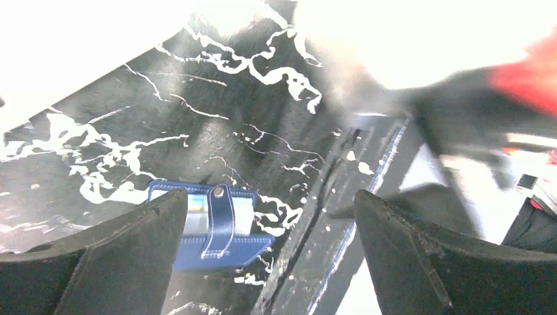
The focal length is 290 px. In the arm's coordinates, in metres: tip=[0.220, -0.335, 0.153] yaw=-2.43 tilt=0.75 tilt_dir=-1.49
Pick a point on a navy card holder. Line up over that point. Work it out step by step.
Navy card holder: at (219, 245)
Going straight down, the gripper lands at: (202, 144)
Offset right in the image ~ -0.005 m, after correcting for the viewing angle (in raw pixels, the point is right of the landing spot)
Offset up in the image ~ -0.073 m
Image right, in the arm's axes = (cos(yaw), sin(yaw)) = (cos(-2.43), sin(-2.43)) = (-0.757, -0.653)
Image up, in the arm's axes = (-sin(yaw), cos(yaw)) = (0.653, -0.757)
Move = offset right * image right + offset up * image up = -0.005 * (-0.757, -0.653) + (-0.073) * (0.653, -0.757) = (-0.044, 0.059) m
Goal = tip + move = (0.220, -0.335) + (-0.044, 0.059) = (0.176, -0.276) m
Length of the move = sqrt((-0.044)**2 + 0.059**2) = 0.074 m
Lined up before moving (within 0.02 m)? 0.074 >= 0.02, so no
